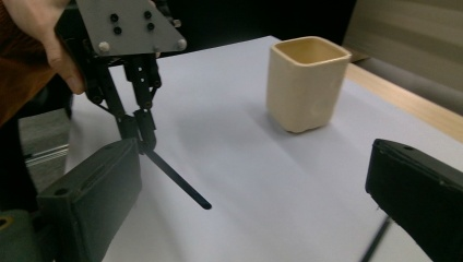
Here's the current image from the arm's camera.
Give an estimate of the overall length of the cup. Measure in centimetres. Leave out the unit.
14.0
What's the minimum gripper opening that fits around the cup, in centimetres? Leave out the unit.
9.8
